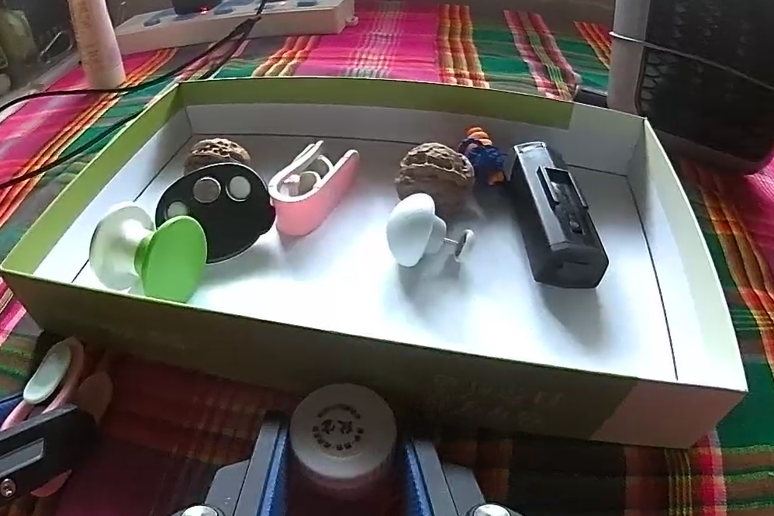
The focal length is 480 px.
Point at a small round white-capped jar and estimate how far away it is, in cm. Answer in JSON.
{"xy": [343, 431], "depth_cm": 11.3}
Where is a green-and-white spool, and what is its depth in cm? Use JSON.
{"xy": [157, 252], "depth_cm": 14.6}
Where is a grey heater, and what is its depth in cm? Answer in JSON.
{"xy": [706, 43], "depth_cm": 15.9}
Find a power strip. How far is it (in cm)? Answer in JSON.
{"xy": [234, 15], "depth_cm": 36.5}
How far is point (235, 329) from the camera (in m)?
0.121
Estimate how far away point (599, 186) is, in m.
0.195
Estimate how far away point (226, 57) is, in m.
0.339
